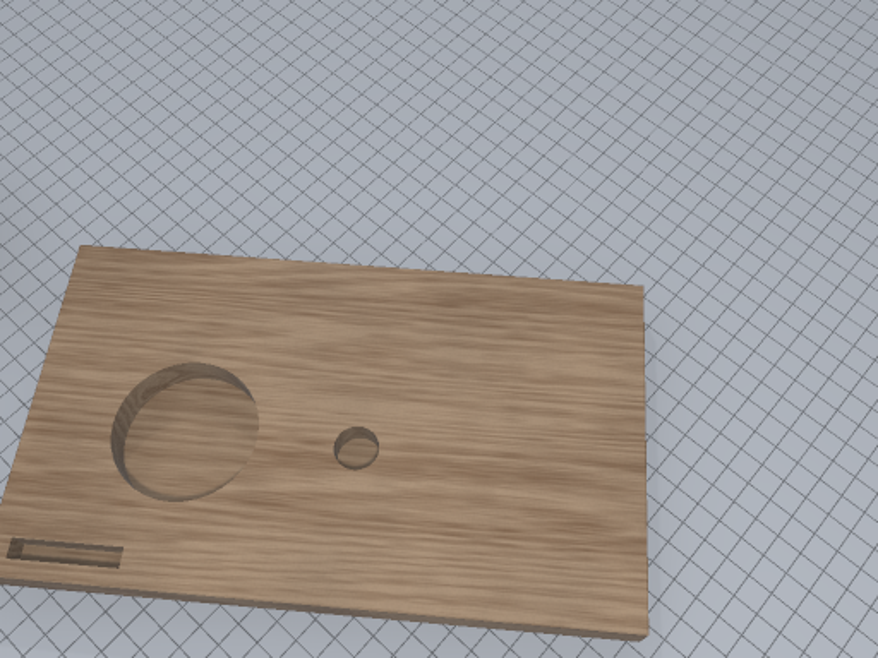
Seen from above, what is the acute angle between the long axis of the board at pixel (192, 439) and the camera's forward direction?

84 degrees

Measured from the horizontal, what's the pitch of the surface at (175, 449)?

0 degrees

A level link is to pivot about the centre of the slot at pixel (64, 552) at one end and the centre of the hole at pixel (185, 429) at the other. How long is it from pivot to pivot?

5.1cm

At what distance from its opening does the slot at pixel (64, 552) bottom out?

0.9cm

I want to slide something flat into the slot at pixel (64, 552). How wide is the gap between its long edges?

0.7cm

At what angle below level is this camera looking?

64 degrees

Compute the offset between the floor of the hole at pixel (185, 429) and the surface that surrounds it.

1.4cm

